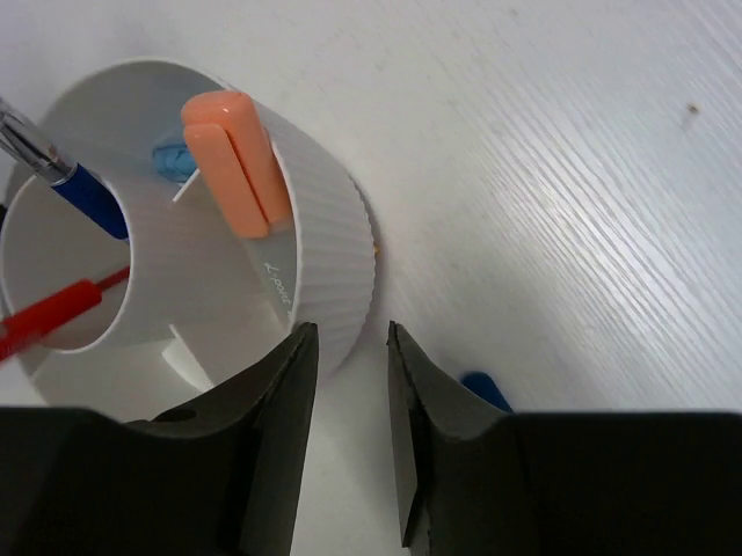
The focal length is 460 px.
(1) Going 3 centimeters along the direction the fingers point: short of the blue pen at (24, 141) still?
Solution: Yes.
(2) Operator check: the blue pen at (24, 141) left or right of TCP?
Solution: To line up with the blue pen at (24, 141), the gripper must shift left.
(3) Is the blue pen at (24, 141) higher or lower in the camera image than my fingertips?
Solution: In the camera image, the blue pen at (24, 141) appears higher than the fingertips.
